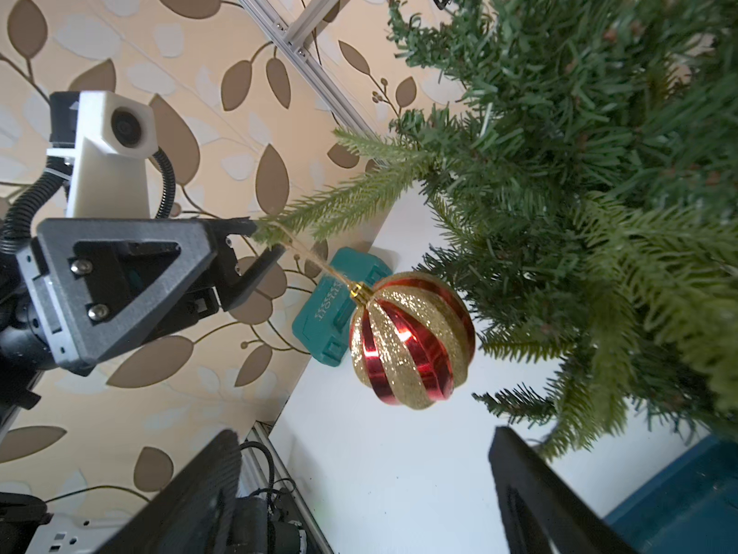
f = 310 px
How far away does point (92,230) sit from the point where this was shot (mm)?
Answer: 146 mm.
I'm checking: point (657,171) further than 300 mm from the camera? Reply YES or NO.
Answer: NO.
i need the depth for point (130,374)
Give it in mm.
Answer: 608 mm.
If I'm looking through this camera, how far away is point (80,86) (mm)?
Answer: 512 mm.
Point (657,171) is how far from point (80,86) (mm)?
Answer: 776 mm.
